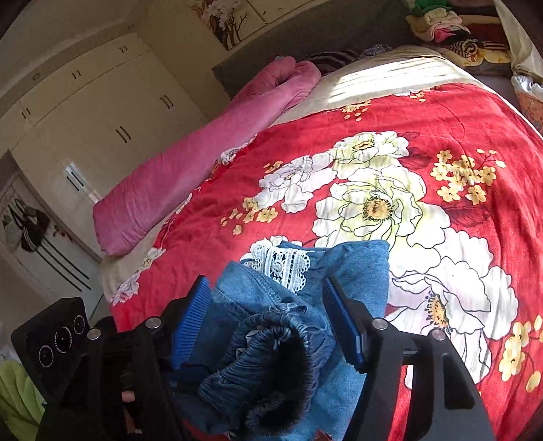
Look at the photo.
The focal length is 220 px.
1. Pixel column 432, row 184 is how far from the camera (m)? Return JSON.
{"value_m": 0.22}
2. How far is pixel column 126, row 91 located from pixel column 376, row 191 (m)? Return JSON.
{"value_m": 3.03}
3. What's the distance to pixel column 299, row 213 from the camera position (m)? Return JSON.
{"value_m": 0.32}
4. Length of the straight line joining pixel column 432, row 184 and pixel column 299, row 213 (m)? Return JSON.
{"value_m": 0.19}
